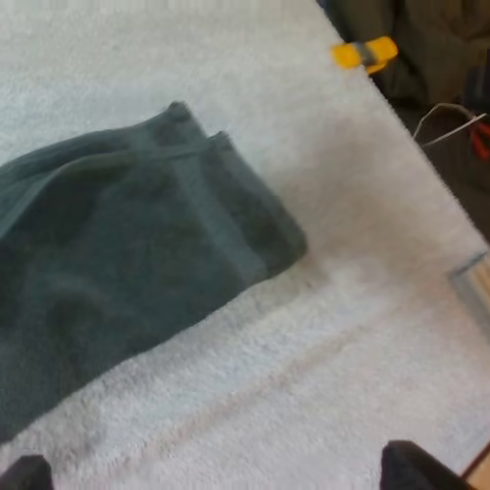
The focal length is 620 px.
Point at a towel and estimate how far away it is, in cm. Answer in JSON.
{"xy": [85, 265], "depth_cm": 34.6}
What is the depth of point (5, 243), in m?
0.326
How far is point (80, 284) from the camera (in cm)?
33.9
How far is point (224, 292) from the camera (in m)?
0.385
